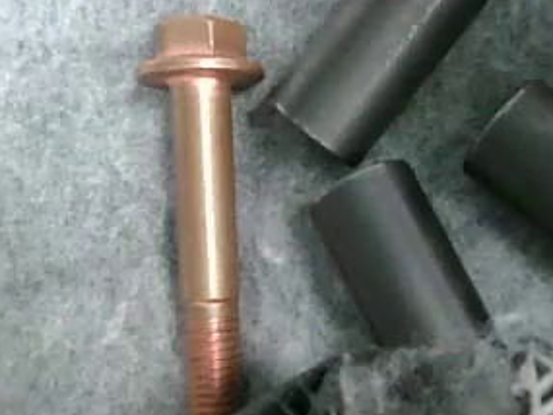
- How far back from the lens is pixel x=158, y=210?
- Roughly 15.4 cm from the viewpoint.
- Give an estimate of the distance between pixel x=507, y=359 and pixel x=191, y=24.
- Around 7.2 cm, point to point.
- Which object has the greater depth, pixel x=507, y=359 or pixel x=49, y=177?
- That's pixel x=49, y=177.
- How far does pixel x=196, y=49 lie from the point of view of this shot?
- Around 14.1 cm.
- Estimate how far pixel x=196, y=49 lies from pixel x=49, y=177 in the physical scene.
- They're about 4.0 cm apart.
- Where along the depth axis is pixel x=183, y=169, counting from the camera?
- That's 14.5 cm.
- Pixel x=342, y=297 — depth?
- Approximately 14.1 cm.
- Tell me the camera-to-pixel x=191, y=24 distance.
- Pixel x=191, y=24 sits about 14.2 cm away.
